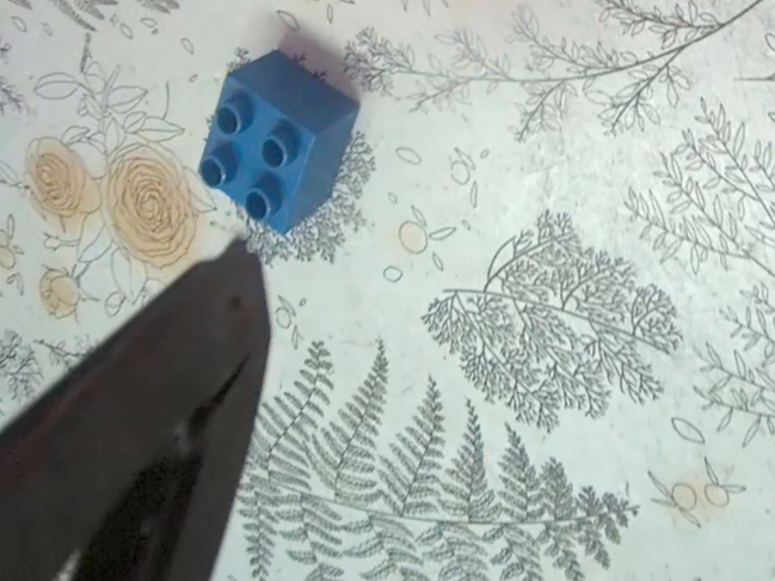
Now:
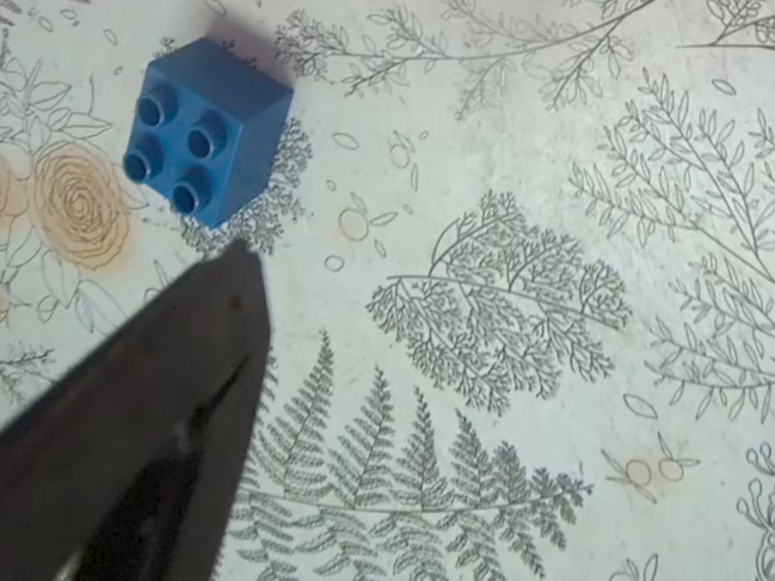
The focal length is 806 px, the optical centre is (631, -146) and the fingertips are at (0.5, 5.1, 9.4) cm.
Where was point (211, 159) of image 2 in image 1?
[283, 168]
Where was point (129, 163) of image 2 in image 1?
[205, 168]
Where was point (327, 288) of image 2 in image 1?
[385, 298]
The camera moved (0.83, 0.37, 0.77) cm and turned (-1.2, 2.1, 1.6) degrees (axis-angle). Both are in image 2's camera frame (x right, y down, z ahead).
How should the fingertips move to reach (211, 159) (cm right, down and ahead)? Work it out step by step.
In image 1: (283, 168)
Lens distortion: small
Corrected for the turn = (283, 168) rotated by (1.2, -2.1, -1.6) degrees = (259, 164)
Disparity in x = 259 - 211 = 48 px
Pixels from centre = 259 - 631 = -372 px
Depth = (focal length · move right - pixels from centre · move ahead) / disparity = (806 · 0.83 - (-372) · 0.77) / 48 = (668.98 - (-286.44)) / 48 = 955.42 / 48 = 19.9 cm
Right of the camera ≈ -10.4 cm
Down from the camera ≈ 7.0 cm
Offset = (right, down, depth) - fingertips = (-10.4, 7.0, 19.9) - (0.5, 5.1, 9.4) = (-10.9, 1.9, 10.5) cm
Between the fingers? no
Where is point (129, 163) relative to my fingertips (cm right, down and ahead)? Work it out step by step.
In image 1: (205, 168)
Lens distortion: small
Corrected for the turn = (205, 168) rotated by (1.2, -2.1, -1.6) degrees = (179, 167)
Disparity in x = 179 - 129 = 50 px
Pixels from centre = 179 - 631 = -452 px
Depth = (focal length · move right - pixels from centre · move ahead) / disparity = (806 · 0.83 - (-452) · 0.77) / 50 = (668.98 - (-348.04)) / 50 = 1017.02 / 50 = 20.3 cm
Right of the camera ≈ -12.6 cm
Down from the camera ≈ 7.3 cm
Offset = (right, down, depth) - fingertips = (-12.6, 7.3, 20.3) - (0.5, 5.1, 9.4) = (-13.1, 2.2, 10.9) cm
Between the fingers? no
